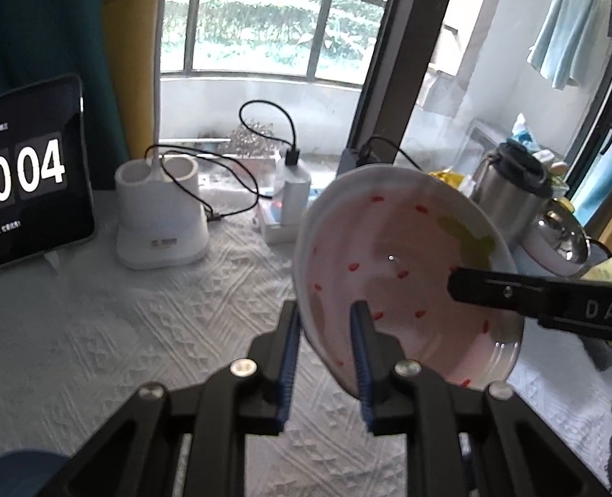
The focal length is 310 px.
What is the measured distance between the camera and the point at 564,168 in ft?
1.195

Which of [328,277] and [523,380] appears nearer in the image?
[328,277]

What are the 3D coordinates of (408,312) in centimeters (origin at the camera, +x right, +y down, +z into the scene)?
(5.7, 3.6, 16.1)

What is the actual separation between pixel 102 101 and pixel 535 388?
0.550m

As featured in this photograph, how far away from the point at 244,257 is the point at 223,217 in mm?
66

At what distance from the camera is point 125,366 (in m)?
0.205

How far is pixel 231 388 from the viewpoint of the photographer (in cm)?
7.1

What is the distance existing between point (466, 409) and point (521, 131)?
19.85 inches

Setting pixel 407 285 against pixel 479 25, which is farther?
pixel 479 25

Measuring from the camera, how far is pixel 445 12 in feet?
1.060

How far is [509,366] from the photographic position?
0.108 m

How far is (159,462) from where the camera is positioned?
0.052m

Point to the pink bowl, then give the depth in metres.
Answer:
(395, 262), 0.170 metres

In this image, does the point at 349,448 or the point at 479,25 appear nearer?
the point at 349,448

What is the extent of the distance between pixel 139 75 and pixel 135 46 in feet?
0.110

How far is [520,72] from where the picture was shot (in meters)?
1.702

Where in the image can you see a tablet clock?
(0, 181)

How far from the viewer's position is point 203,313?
259 millimetres

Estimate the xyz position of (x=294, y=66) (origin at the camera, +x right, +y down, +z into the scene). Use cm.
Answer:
(-8.6, -111.2, 164.4)

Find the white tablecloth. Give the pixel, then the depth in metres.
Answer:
(100, 337), 0.215 metres
